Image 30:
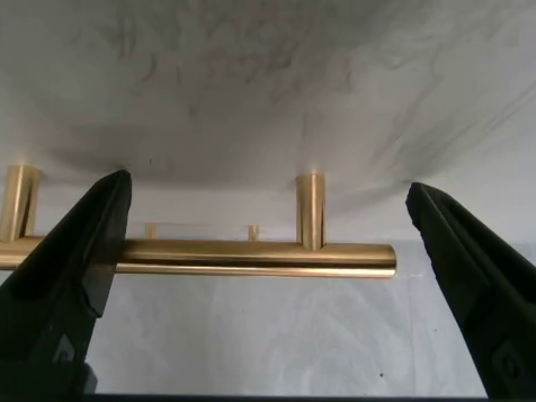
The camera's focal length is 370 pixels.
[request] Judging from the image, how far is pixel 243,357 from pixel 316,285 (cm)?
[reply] 15.1 cm.
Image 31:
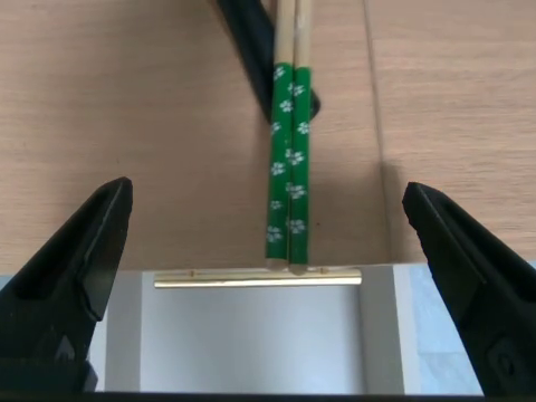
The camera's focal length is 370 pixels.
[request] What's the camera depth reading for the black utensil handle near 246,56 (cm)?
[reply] 17.2 cm.
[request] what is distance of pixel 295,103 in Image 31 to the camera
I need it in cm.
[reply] 15.9 cm.
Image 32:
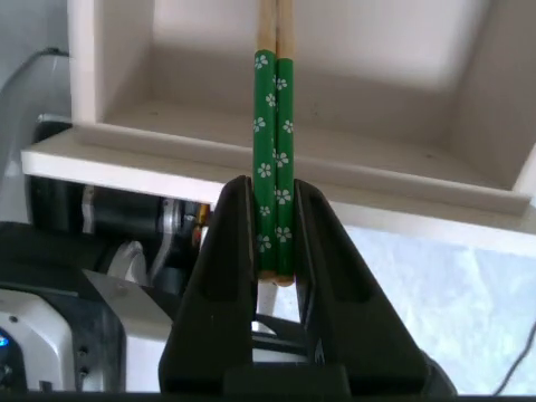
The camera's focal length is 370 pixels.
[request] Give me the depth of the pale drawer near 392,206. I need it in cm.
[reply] 27.4 cm.
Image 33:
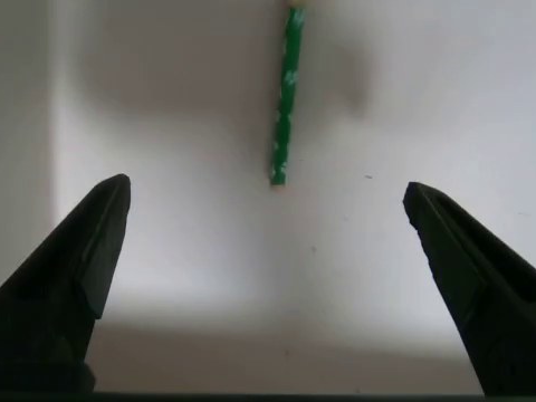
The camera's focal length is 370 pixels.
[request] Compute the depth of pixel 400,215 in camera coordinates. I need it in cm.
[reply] 19.9 cm.
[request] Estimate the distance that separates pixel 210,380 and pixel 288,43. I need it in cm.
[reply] 20.3 cm.
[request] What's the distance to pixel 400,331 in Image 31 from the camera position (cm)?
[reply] 43.7 cm.
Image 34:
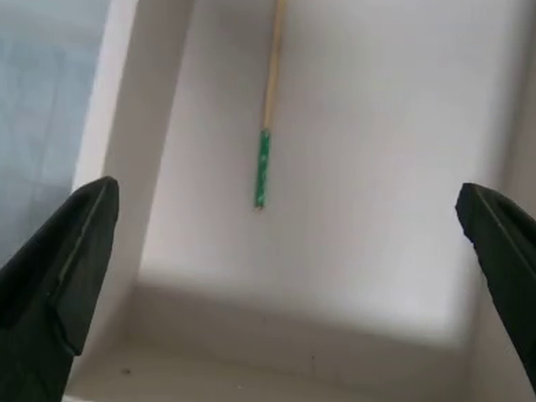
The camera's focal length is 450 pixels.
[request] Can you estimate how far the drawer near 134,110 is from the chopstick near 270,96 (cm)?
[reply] 14.6 cm.
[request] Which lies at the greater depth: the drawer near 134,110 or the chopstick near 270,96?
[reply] The chopstick.
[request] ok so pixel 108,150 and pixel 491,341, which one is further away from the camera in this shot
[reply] Pixel 491,341.
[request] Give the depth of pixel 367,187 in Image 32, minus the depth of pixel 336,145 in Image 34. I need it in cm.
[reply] -15.0 cm.
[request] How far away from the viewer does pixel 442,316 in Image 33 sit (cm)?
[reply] 22.3 cm.
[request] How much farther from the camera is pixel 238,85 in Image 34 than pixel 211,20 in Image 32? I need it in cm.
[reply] 5.8 cm.
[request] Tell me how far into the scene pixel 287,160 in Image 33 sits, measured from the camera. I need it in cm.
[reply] 18.7 cm.
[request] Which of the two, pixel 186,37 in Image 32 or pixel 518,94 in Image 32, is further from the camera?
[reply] Pixel 186,37 in Image 32.
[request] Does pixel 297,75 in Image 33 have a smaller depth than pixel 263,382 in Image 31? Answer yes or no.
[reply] Yes.
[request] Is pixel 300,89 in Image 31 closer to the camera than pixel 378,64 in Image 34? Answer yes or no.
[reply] Yes.
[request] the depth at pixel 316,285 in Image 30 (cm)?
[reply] 56.5 cm.
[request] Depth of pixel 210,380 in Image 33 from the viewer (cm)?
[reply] 23.0 cm.
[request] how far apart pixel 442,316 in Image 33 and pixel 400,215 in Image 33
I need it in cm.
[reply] 7.4 cm.
